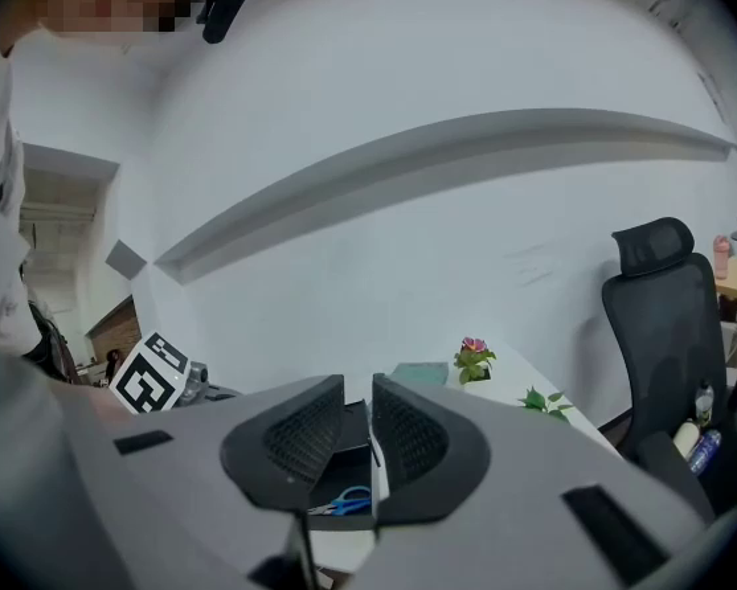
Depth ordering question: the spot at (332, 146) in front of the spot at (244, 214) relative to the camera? yes
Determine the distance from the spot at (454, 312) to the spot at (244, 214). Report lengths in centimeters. 85.3 centimetres
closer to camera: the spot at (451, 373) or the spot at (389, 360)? the spot at (451, 373)
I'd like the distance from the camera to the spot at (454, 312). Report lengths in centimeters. 65.3 centimetres
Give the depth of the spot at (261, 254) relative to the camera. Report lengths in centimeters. 73.3 centimetres
